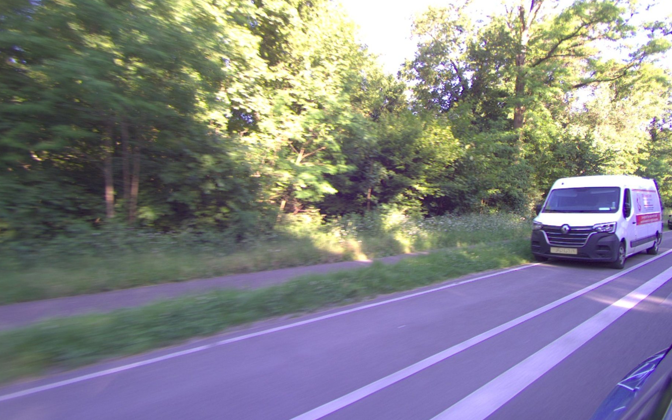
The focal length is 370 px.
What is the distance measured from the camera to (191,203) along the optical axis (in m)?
9.58

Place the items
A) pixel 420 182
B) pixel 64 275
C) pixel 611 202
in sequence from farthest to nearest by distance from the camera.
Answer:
pixel 420 182 > pixel 611 202 > pixel 64 275

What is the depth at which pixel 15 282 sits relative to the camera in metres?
6.38

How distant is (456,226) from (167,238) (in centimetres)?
1115

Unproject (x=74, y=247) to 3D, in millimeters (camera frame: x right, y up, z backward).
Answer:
(-5586, -765, -7835)

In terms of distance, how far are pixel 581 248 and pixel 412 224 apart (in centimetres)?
595

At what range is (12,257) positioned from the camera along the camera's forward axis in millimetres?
7235

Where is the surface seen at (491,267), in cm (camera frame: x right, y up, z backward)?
(384, -135, -909)

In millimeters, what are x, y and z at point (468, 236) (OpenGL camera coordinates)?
(5521, -1037, -15328)

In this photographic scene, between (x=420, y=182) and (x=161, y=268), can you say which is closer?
(x=161, y=268)

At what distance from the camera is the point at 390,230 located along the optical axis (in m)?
13.5

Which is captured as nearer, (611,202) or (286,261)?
(286,261)

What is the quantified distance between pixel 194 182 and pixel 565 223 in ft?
33.1

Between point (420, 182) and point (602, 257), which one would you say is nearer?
point (602, 257)

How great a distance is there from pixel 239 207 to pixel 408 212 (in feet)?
26.1

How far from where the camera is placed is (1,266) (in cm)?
699

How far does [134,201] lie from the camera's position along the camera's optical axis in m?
9.66

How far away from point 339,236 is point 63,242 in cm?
746

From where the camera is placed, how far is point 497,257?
957 cm

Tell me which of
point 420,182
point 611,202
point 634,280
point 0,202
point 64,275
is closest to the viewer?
point 64,275

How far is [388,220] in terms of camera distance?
14246 mm

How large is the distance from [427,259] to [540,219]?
142 inches

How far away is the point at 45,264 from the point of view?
24.0ft
